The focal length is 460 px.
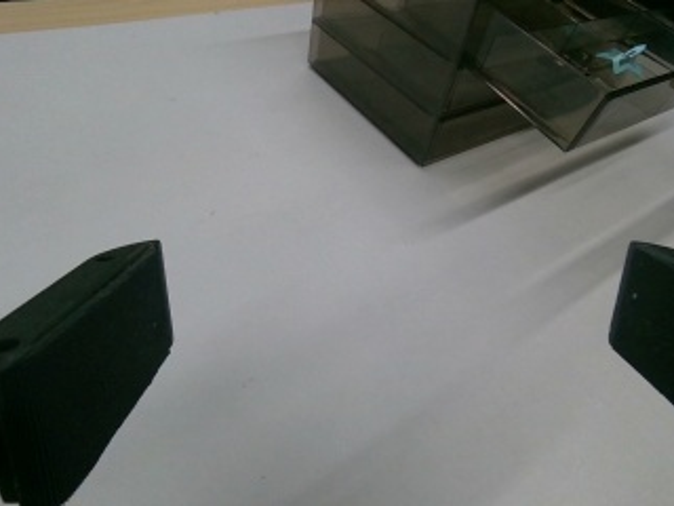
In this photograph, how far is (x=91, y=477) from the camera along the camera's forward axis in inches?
6.06

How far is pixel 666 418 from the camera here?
0.640 feet

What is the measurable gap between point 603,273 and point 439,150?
0.390 ft

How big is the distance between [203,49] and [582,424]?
1.111ft

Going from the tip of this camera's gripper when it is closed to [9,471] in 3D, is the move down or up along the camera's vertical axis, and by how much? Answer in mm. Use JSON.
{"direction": "down", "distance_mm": 25}

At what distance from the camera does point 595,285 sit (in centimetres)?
24.0

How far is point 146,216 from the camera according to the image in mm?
231

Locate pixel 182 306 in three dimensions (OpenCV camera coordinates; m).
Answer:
(-0.066, 0.023, 0.200)

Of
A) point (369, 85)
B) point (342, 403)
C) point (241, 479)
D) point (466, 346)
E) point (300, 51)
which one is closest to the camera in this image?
point (241, 479)

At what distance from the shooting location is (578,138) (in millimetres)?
195

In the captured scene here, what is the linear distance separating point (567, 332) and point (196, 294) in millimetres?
176

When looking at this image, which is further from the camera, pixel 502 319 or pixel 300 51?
pixel 300 51

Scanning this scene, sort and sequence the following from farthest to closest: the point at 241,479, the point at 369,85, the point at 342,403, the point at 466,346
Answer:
the point at 369,85, the point at 466,346, the point at 342,403, the point at 241,479

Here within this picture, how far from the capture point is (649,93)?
20.3 centimetres

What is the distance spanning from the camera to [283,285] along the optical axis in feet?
0.702

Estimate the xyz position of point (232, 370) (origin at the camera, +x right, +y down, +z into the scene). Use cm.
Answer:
(-4.1, 4.7, 18.5)

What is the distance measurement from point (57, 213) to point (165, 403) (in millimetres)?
114

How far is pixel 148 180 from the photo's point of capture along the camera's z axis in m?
0.247

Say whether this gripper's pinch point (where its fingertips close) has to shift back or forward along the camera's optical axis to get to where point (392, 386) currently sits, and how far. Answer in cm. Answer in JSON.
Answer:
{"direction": "forward", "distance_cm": 7.7}

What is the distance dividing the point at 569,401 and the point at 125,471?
177 mm

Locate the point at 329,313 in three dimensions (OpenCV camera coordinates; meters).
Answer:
(-0.003, 0.027, 0.207)

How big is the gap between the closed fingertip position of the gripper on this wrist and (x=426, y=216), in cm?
15.3

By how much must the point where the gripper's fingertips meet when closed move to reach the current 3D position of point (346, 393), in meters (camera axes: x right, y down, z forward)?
(-0.012, 0.054, 0.073)

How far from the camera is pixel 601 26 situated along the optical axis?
0.878 feet

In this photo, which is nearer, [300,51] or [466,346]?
[466,346]

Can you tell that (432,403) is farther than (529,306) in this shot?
No

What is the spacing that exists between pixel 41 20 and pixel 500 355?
1.315 feet
